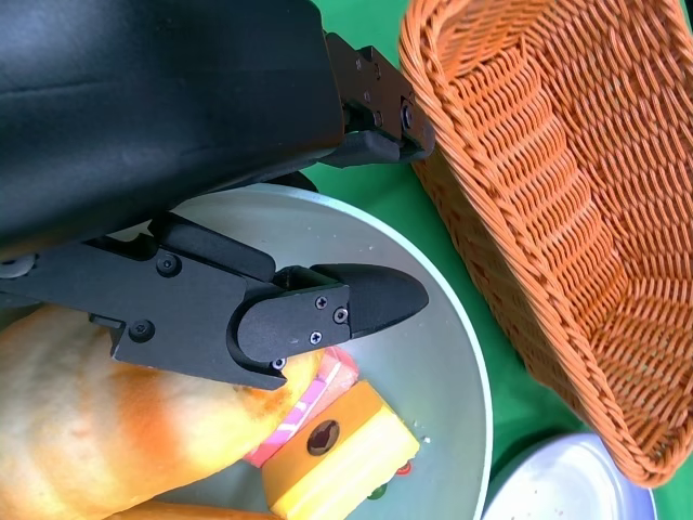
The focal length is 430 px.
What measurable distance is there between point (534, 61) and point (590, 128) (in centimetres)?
6.5

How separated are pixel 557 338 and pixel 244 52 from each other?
7.50 inches

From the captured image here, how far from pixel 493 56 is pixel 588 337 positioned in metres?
0.22

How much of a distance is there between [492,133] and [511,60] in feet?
0.18

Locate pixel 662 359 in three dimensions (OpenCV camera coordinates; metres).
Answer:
(0.219, 0.070, 0.298)

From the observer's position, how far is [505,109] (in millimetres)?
287

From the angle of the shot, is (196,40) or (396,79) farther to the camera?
(396,79)

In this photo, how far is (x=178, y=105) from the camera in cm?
7.0

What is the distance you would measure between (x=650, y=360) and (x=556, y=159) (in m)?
0.16

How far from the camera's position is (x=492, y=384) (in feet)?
0.98

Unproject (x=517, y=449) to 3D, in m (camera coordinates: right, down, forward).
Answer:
(0.119, 0.137, 0.308)

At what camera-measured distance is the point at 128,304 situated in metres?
0.09

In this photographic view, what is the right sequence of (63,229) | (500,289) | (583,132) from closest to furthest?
(63,229)
(500,289)
(583,132)

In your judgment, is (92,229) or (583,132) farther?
(583,132)

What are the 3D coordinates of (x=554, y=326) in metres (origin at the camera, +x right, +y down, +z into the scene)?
(0.097, 0.032, 0.205)

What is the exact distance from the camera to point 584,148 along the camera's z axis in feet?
1.04

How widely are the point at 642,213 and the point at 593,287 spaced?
0.07 metres

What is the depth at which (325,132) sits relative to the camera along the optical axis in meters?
0.10

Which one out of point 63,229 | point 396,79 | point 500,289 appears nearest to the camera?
point 63,229

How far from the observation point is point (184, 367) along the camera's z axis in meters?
0.10

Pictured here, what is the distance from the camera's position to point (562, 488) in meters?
0.32

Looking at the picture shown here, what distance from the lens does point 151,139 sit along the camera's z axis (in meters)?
0.07
